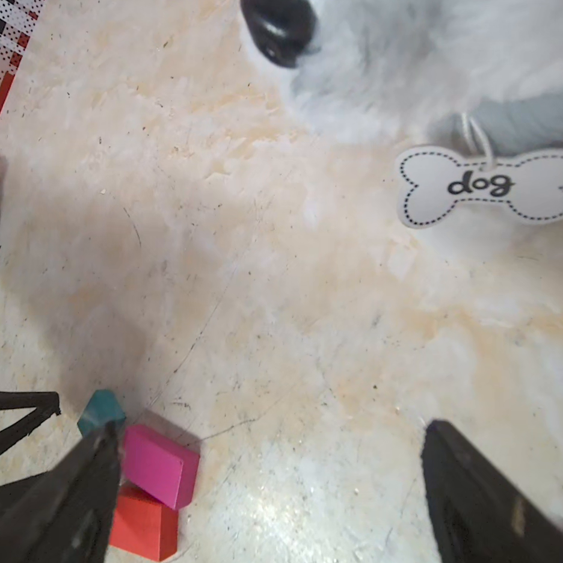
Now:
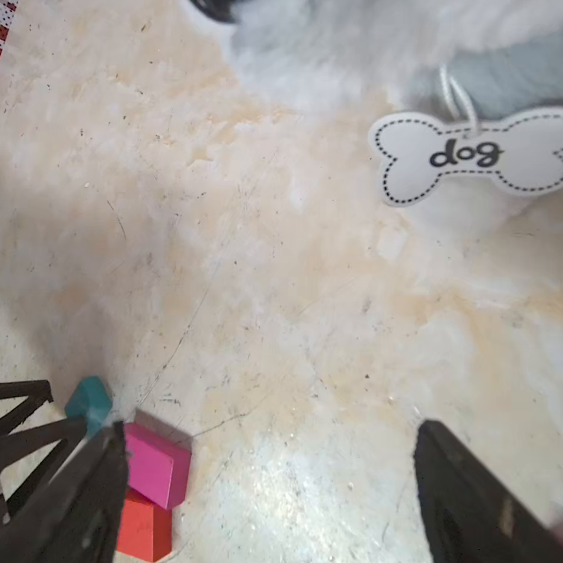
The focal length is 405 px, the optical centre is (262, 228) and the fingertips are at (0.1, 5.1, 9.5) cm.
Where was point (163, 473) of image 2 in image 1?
[171, 474]
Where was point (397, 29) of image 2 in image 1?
[435, 83]
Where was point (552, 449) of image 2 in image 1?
[550, 460]
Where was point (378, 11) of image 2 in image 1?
[421, 69]
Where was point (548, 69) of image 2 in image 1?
[558, 117]
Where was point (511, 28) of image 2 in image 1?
[529, 86]
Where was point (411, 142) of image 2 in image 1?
[432, 171]
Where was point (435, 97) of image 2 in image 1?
[456, 133]
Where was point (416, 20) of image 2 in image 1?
[451, 76]
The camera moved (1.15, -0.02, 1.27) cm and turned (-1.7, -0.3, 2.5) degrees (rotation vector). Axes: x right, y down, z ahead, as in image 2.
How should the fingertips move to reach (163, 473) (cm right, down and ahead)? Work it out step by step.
Same point in image 1: (171, 474)
Lens distortion: small
Without the rotation = (171, 474) rotated by (1.7, 0.3, -2.5) degrees = (185, 461)
Shift in x = 185 − 163 = 22 px
Pixels from centre = 185 − 262 = -77 px
Depth = (focal length × move right − pixels from centre × move ahead) / shift = (405 × 1.15 − (-77) × 1.27) / 22 = (465.75 − (-97.79)) / 22 = 563.54 / 22 = 25.6 cm
Right of the camera ≈ -6.3 cm
Down from the camera ≈ 14.4 cm
Offset = (right, down, depth) − fingertips = (-6.3, 14.4, 25.6) − (0.1, 5.1, 9.5) = (-6.4, 9.3, 16.1) cm
Between the fingers? no
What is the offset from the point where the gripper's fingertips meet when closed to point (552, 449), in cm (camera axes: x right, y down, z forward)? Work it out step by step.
Same point in image 1: (550, 460)
Lens distortion: small
Without the rotation = (550, 460) rotated by (1.7, 0.3, -2.5) degrees = (558, 433)
Shift in y = 433 − 449 = -16 px
Pixels from centre = 433 − 228 = 205 px
Depth = (focal length × move down − pixels from centre × move ahead) / shift = (405 × (-0.02) − 205 × 1.27) / (-16) = (-8.1 − 260.35) / (-16) = -268.45 / (-16) = 16.8 cm
Right of the camera ≈ 12.0 cm
Down from the camera ≈ 8.5 cm
Offset = (right, down, depth) − fingertips = (12.0, 8.5, 16.8) − (0.1, 5.1, 9.5) = (11.9, 3.4, 7.3) cm
Between the fingers? no
